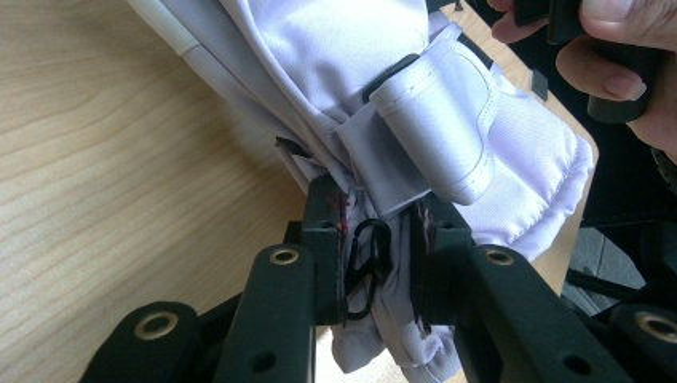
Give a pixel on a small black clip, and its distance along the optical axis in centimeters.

(368,257), 10 centimetres

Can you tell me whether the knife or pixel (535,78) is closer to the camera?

I can't spot any knife.

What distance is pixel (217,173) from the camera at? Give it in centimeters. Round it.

Its depth is about 16 centimetres.

